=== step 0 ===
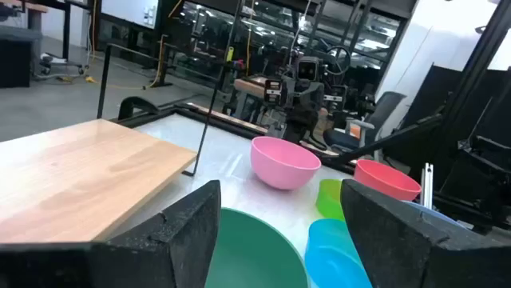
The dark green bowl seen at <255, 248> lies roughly 20.5 cm from the fingertips.
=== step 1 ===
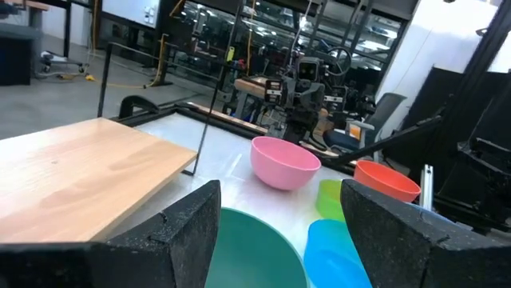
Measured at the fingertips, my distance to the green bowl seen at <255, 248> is 20.4 cm.
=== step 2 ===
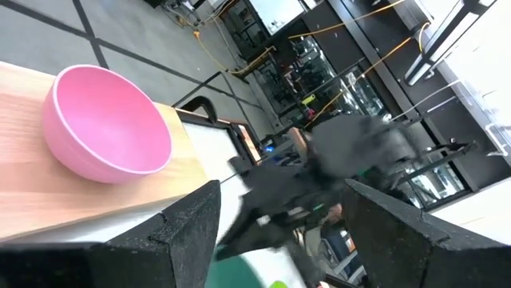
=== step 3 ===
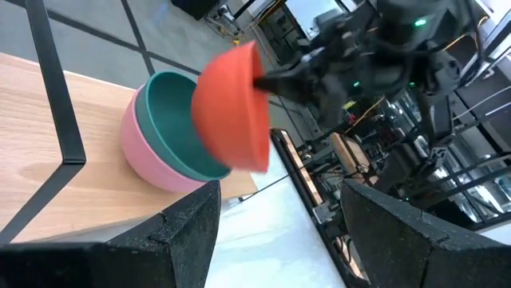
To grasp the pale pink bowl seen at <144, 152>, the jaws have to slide left.
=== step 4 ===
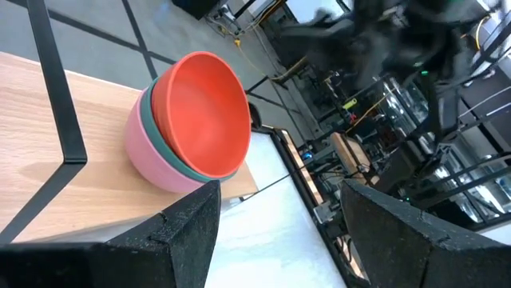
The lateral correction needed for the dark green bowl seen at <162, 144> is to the left.
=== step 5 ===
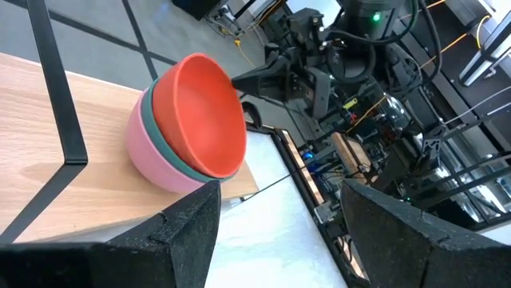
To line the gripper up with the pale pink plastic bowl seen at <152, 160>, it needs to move 10.5 cm left.
